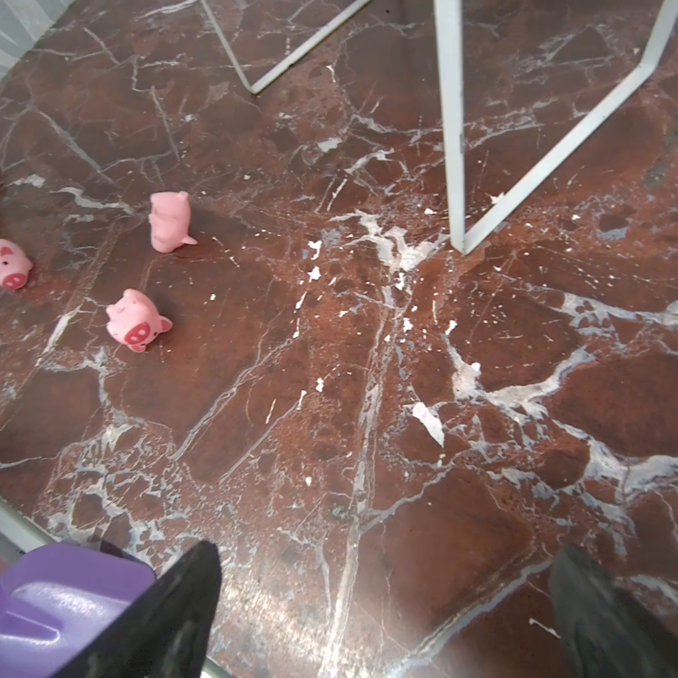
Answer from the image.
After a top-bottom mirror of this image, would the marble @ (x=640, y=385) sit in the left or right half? right
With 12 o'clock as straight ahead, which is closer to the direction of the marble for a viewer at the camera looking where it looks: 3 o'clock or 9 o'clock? 3 o'clock
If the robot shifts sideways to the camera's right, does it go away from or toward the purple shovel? away from
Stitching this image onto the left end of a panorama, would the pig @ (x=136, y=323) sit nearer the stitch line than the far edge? no
